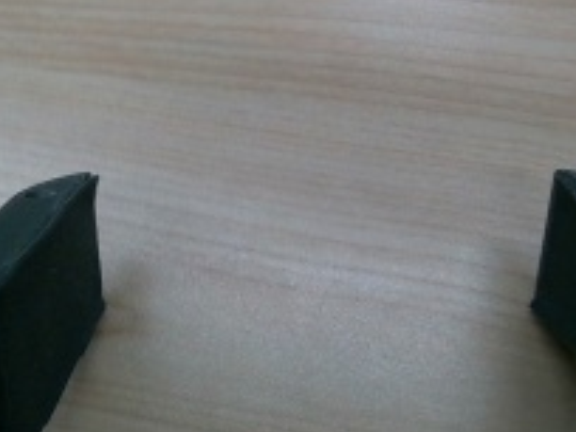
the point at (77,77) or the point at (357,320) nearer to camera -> point at (357,320)
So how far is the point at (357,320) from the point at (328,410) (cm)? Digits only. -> 1.6
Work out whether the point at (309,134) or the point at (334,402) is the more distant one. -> point at (309,134)
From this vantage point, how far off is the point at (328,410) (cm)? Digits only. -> 10.2
